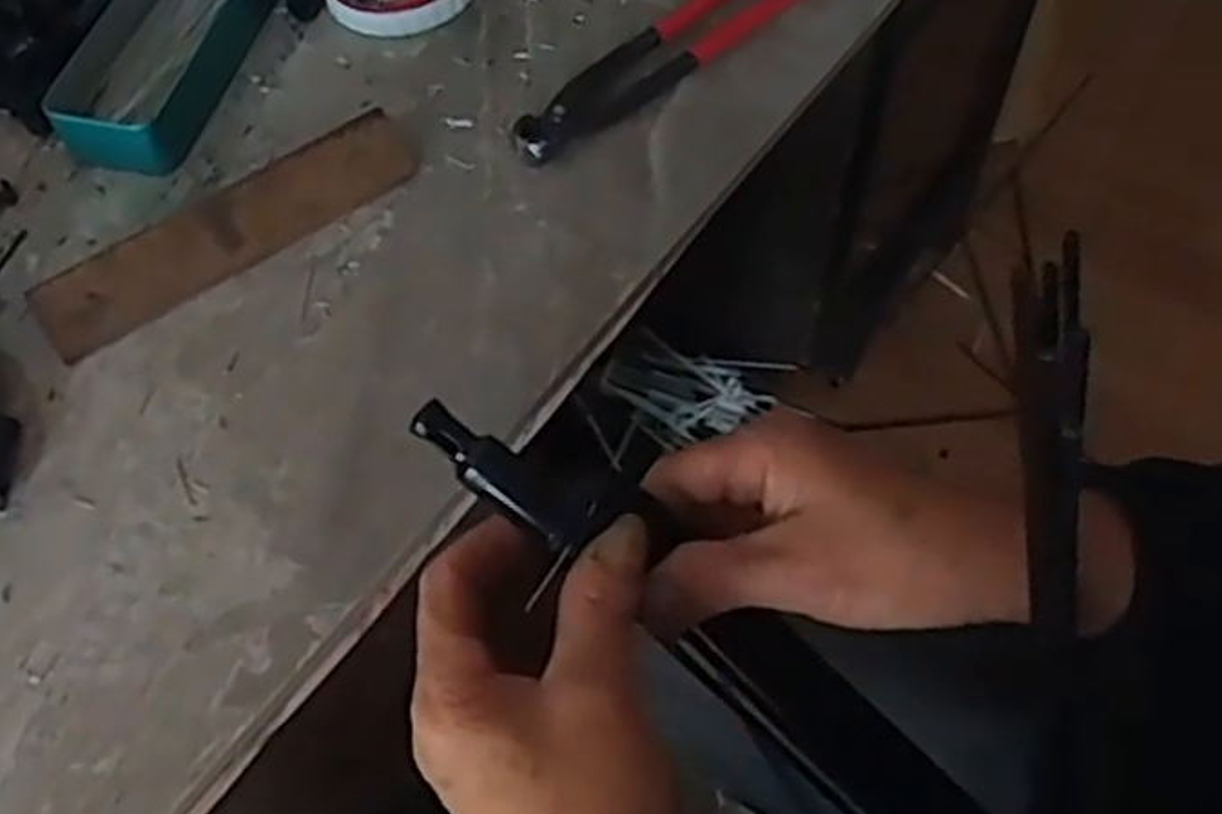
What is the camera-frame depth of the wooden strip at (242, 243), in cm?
50.7
